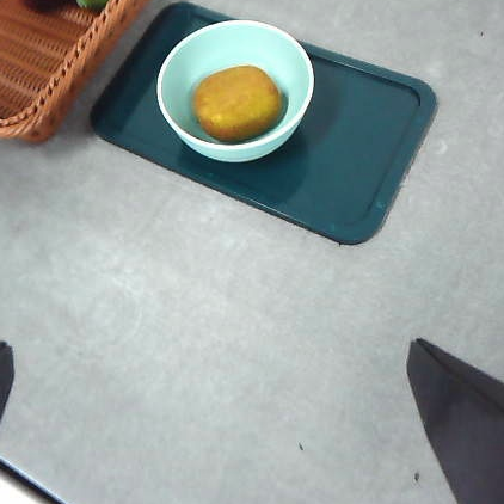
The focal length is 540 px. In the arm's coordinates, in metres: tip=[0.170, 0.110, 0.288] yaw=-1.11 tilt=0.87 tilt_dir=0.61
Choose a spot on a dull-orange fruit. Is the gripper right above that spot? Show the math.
Dull-orange fruit: at (237, 103)
Going straight down, the gripper lands at: (274, 463)
Error right in the picture ≈ -0.014 m
Error up in the picture ≈ 0.250 m
Picture right, in the arm's axes = (cos(yaw), sin(yaw)) = (cos(-1.11), sin(-1.11)) = (0.445, -0.896)
Picture up, in the arm's axes = (-sin(yaw), cos(yaw)) = (0.896, 0.445)
Move = error right × picture right + error up × picture up = -0.014 × (0.445, -0.896) + 0.250 × (0.896, 0.445) = (0.218, 0.124) m
Target = tip + move = (0.170, 0.110) + (0.218, 0.124) = (0.388, 0.234) m
Distance to move = √(0.218² + 0.124²) = 0.251 m
Lined up (within 0.02 m)? 0.251 ≥ 0.02, so no
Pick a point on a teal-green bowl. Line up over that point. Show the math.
Teal-green bowl: at (176, 63)
Going straight down, the gripper lands at: (274, 463)
Error right in the picture ≈ -0.063 m
Error up in the picture ≈ 0.290 m
Picture right, in the arm's axes = (cos(yaw), sin(yaw)) = (cos(-1.11), sin(-1.11)) = (0.445, -0.896)
Picture up, in the arm's axes = (-sin(yaw), cos(yaw)) = (0.896, 0.445)
Move = error right × picture right + error up × picture up = -0.063 × (0.445, -0.896) + 0.290 × (0.896, 0.445) = (0.232, 0.185) m
Target = tip + move = (0.170, 0.110) + (0.232, 0.185) = (0.402, 0.295) m
Distance to move = √(0.232² + 0.185²) = 0.297 m
Lined up already (within 0.02 m)? 0.297 ≥ 0.02, so no
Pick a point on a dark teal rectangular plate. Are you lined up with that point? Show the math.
Dark teal rectangular plate: at (369, 158)
Going straight down, the gripper lands at: (274, 463)
Error right in the picture ≈ 0.088 m
Error up in the picture ≈ 0.227 m
Picture right, in the arm's axes = (cos(yaw), sin(yaw)) = (cos(-1.11), sin(-1.11)) = (0.445, -0.896)
Picture up, in the arm's axes = (-sin(yaw), cos(yaw)) = (0.896, 0.445)
Move = error right × picture right + error up × picture up = 0.088 × (0.445, -0.896) + 0.227 × (0.896, 0.445) = (0.243, 0.022) m
Target = tip + move = (0.170, 0.110) + (0.243, 0.022) = (0.413, 0.132) m
Distance to move = √(0.243² + 0.022²) = 0.244 m
Lined up (within 0.02 m)? 0.244 ≥ 0.02, so no
